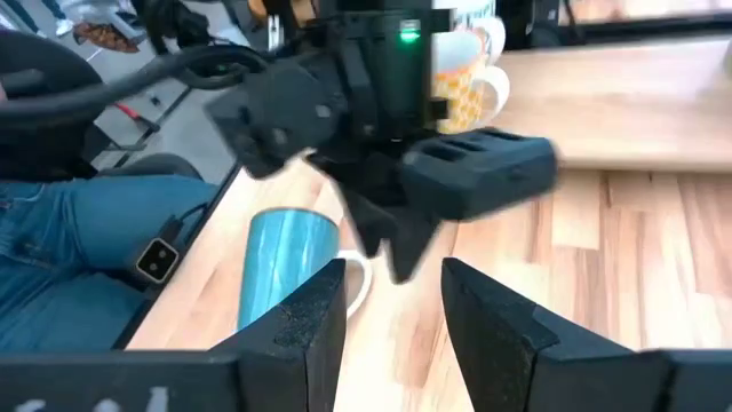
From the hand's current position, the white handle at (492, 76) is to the right.
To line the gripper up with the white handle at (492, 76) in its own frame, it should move 10.5 cm to the right and 4.9 cm up.
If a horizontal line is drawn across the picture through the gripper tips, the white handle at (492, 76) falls above it.
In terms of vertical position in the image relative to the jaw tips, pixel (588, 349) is further down.
